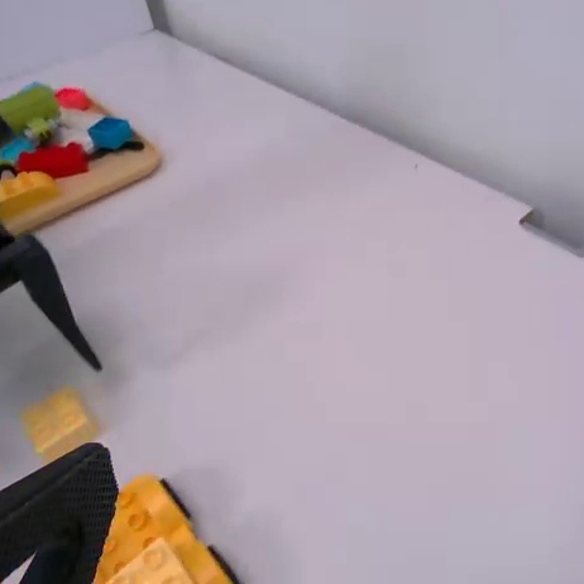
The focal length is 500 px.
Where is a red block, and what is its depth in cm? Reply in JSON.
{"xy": [61, 161], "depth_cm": 51.2}
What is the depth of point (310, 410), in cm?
32.0
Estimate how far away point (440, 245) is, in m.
0.423
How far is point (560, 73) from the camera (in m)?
0.399
